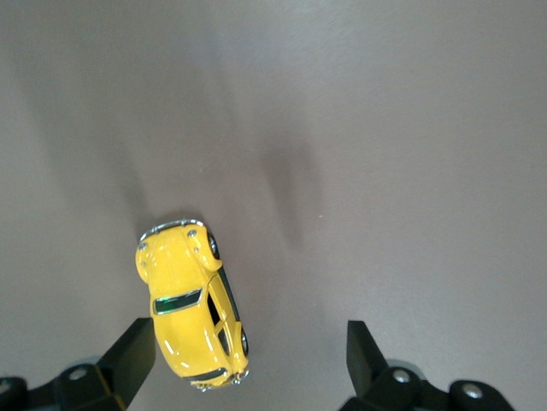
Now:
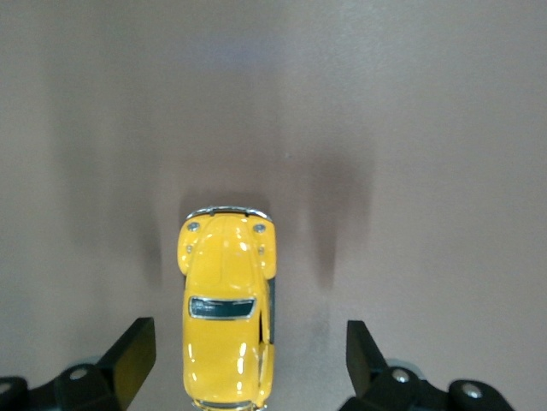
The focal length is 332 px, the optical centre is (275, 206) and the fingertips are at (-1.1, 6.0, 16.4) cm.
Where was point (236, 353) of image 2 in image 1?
[196, 332]
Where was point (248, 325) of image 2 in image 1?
[199, 309]
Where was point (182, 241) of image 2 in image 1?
[138, 259]
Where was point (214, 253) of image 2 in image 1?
[162, 263]
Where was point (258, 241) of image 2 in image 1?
[193, 243]
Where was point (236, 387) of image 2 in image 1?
[208, 359]
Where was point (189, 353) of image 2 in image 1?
[162, 341]
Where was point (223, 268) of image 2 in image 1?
[171, 272]
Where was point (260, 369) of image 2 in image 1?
[224, 342]
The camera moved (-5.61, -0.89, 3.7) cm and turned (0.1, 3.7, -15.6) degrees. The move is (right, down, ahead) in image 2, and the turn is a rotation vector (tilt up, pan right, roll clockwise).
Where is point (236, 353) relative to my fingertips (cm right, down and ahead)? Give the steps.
Same point in image 1: (196, 332)
Lens distortion: small
Corrected for the turn = (196, 332) rotated by (-0.1, -3.7, 15.6) degrees = (141, 306)
Parallax in x = 141 − 236 = -95 px
Pixels from centre = 141 − 275 = -134 px
Depth = (focal length × move right − pixels from centre × move ahead) ÷ parallax = (332 × (-5.61) − (-134) × 3.7) ÷ (-95) = (-1862.52 − (-495.8)) ÷ (-95) = -1366.72 ÷ (-95) = 14.4 cm
Right of the camera = (x − centre x) × depth ÷ focal length = (236 − 275) × 14.4 ÷ 332 = -1.7 cm
Down from the camera = (y − centre y) × depth ÷ focal length = (353 − 206) × 14.4 ÷ 332 = 6.4 cm
From the fingertips = (right, down, depth) − fingertips = (-1.7, 6.4, 14.4) − (-1.1, 6.0, 16.4) = (-0.6, 0.4, -2.0) cm
Between the fingers? yes
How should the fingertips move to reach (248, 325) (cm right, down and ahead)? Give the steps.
Same point in image 1: (199, 309)
Lens distortion: small
Corrected for the turn = (199, 309) rotated by (-0.1, -3.7, 15.6) degrees = (151, 284)
Parallax in x = 151 − 248 = -97 px
Pixels from centre = 151 − 275 = -124 px
Depth = (focal length × move right − pixels from centre × move ahead) ÷ parallax = (332 × (-5.61) − (-124) × 3.7) ÷ (-97) = (-1862.52 − (-458.8)) ÷ (-97) = -1403.72 ÷ (-97) = 14.5 cm
Right of the camera = (x − centre x) × depth ÷ focal length = (248 − 275) × 14.5 ÷ 332 = -1.2 cm
Down from the camera = (y − centre y) × depth ÷ focal length = (325 − 206) × 14.5 ÷ 332 = 5.2 cm
From the fingertips = (right, down, depth) − fingertips = (-1.2, 5.2, 14.5) − (-1.1, 6.0, 16.4) = (-0.1, -0.8, -1.9) cm
Between the fingers? maybe
